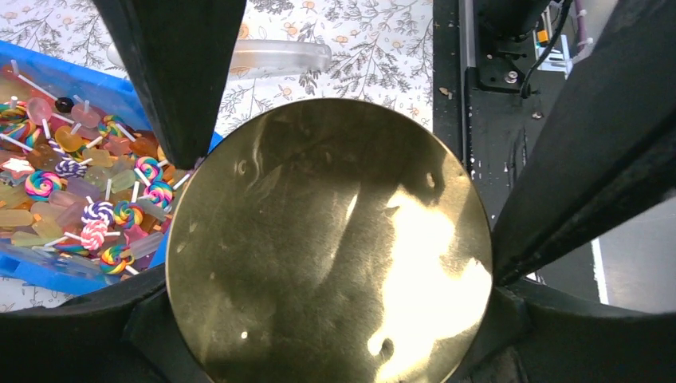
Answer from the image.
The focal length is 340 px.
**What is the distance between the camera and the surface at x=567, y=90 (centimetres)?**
8.0 centimetres

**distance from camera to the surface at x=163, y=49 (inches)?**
2.8 inches

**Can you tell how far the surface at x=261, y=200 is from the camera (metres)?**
0.087 metres

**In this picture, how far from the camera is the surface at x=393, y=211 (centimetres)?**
8.6 centimetres

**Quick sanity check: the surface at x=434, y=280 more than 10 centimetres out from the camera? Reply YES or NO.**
NO

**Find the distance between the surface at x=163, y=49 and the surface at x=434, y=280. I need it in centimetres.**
7.9 centimetres

